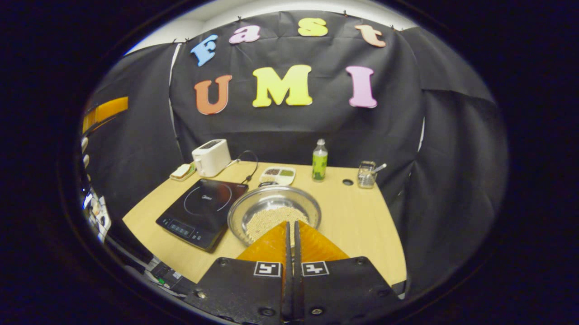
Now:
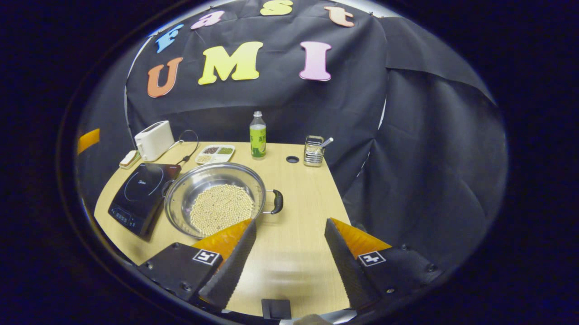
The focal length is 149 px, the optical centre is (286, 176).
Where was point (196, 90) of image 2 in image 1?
[251, 111]
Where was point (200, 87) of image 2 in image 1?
[255, 109]
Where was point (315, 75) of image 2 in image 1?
[364, 102]
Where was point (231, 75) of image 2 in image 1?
[285, 99]
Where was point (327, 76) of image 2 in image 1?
[374, 103]
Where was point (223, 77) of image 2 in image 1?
[278, 101]
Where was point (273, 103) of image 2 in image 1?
[328, 129]
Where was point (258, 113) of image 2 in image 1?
[322, 142]
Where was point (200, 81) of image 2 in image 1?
[254, 103]
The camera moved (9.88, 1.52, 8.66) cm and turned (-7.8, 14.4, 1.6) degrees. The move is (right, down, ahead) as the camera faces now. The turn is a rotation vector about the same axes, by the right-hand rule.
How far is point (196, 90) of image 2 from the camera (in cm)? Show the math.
Match in image 1: (251, 111)
Lens distortion: too large to triangulate
Depth by eye ≈ 62.5 cm
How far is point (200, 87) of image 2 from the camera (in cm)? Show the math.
Match in image 1: (255, 109)
Lens distortion: too large to triangulate
Depth by eye ≈ 62.1 cm
